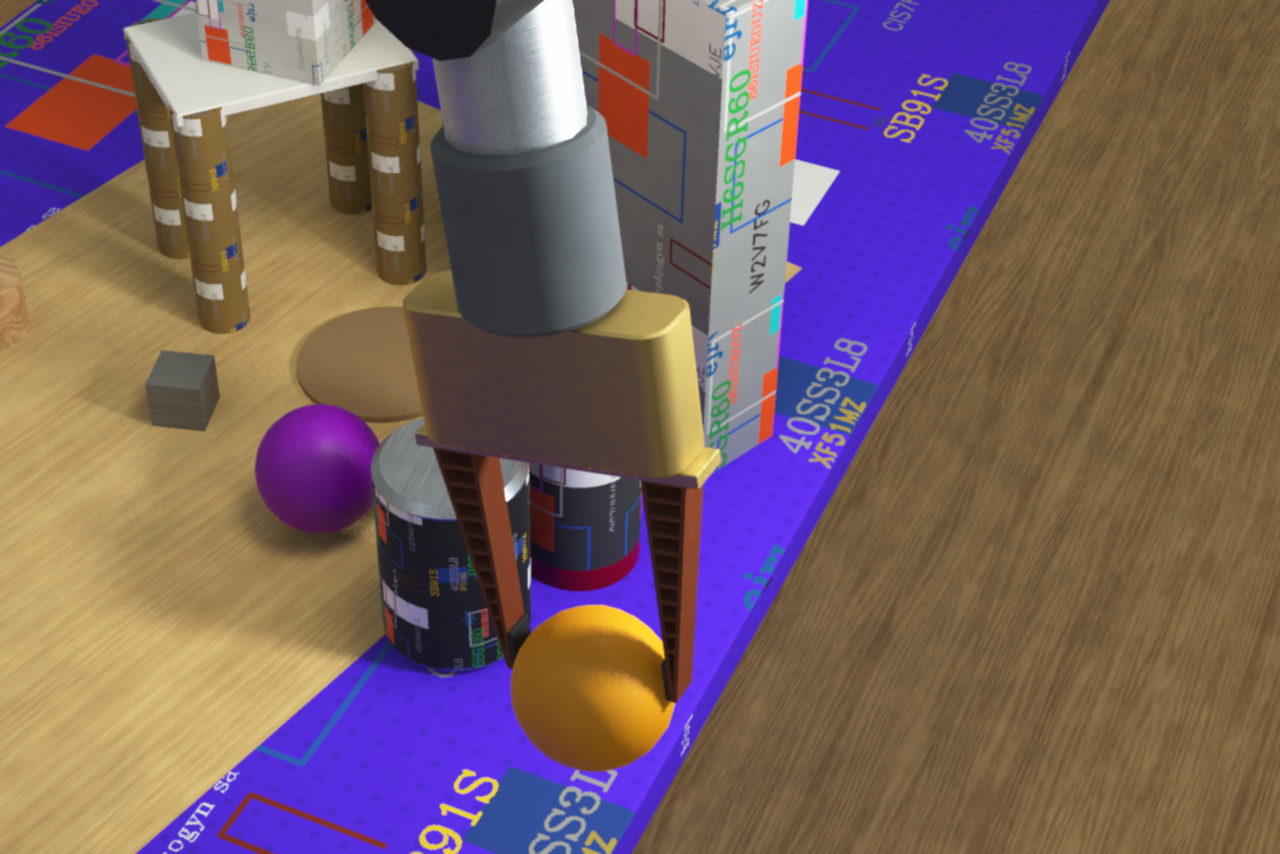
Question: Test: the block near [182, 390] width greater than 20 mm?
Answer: Yes.

